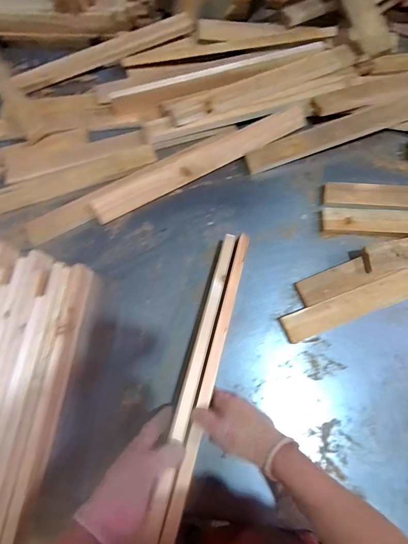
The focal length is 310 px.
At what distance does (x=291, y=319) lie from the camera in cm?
57.0

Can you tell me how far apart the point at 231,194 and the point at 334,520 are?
21.80 inches

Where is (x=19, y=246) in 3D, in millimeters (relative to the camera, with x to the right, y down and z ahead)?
(-373, -51, 634)

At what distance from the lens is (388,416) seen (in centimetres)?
52.7

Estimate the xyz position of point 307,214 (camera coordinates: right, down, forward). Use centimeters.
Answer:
(21.5, -12.0, 65.0)

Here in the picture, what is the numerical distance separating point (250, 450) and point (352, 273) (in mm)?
359

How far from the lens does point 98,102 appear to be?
2.402 feet

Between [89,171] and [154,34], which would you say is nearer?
[89,171]

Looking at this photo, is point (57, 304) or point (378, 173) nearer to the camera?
point (57, 304)

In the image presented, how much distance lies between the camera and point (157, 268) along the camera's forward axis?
24.57 inches

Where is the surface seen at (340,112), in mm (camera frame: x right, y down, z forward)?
(299, -349, 686)

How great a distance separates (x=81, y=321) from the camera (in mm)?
586

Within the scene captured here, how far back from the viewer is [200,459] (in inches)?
21.33

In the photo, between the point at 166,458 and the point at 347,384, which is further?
the point at 347,384

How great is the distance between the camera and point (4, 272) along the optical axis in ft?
1.944

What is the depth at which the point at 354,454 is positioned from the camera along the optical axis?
19.90 inches

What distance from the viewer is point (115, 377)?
0.554 meters

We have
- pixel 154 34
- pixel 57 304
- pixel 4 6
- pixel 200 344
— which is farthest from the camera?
pixel 4 6

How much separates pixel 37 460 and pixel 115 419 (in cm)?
12.6

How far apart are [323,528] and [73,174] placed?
2.455 ft

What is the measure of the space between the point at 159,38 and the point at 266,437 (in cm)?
90.7

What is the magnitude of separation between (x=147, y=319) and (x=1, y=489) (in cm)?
33.0

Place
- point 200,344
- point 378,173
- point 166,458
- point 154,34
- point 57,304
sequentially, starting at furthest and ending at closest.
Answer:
point 154,34
point 378,173
point 57,304
point 200,344
point 166,458
